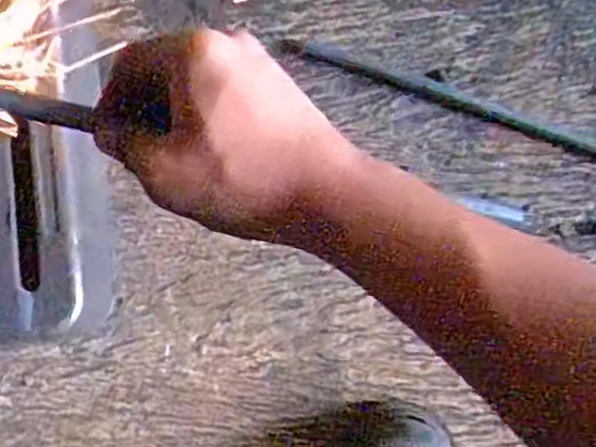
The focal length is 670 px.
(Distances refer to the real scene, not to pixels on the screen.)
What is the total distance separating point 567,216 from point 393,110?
15.7 centimetres

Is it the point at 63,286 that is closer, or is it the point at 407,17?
the point at 63,286

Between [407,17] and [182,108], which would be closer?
[182,108]

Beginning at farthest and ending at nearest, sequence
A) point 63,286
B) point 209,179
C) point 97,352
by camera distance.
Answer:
1. point 97,352
2. point 63,286
3. point 209,179

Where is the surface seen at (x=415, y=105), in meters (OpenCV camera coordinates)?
(0.091, -0.092, 0.518)

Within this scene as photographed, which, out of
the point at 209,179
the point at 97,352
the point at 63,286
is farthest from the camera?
the point at 97,352

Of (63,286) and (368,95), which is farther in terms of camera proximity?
(368,95)

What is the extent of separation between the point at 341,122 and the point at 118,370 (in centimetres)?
25.2

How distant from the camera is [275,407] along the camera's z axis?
0.496 metres

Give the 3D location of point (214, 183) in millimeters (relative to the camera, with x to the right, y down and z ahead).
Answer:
(-31, -15, 250)

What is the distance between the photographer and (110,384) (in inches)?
19.36

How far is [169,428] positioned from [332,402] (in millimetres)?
122

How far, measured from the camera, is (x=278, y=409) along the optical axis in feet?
1.629

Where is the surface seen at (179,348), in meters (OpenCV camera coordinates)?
(-0.089, 0.093, 0.496)

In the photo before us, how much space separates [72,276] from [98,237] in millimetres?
65

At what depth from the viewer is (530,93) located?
515 millimetres

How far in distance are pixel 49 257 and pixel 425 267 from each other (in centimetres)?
29.0

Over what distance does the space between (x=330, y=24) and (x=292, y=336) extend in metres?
0.242

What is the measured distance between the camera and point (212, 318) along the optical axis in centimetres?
49.8

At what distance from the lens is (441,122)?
517 millimetres

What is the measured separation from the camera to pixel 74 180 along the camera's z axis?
1.478ft

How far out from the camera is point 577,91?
20.39 inches

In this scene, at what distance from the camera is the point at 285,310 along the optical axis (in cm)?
50.2
